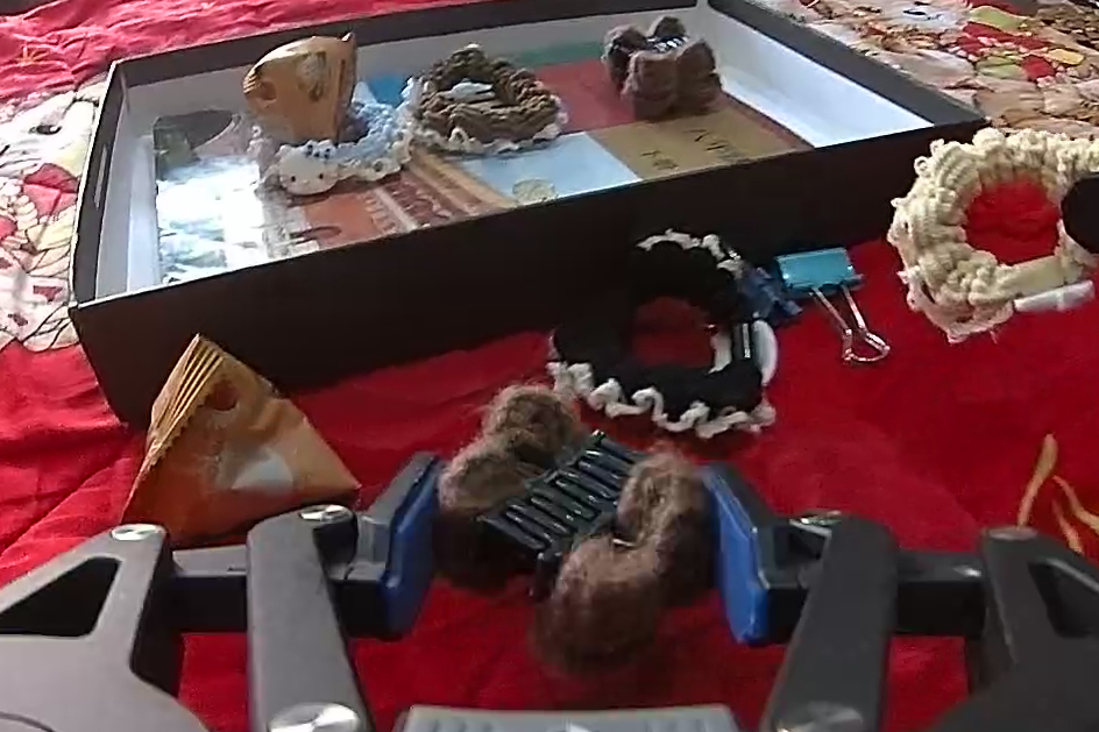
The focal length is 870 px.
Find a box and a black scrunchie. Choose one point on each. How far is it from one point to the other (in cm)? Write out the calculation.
Box: pixel (448, 255), depth ≈ 23.4 cm
Black scrunchie: pixel (661, 270), depth ≈ 25.0 cm
Gap across the image ≈ 5.9 cm
Depth gap = 25.0 - 23.4 = 1.6 cm
Straight-line distance = √(gap across the image² + depth gap²) = √(5.9² + 1.6²) = 6.1 cm
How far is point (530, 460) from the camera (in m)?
0.15
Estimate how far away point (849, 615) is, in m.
0.08
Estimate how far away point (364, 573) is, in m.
0.10
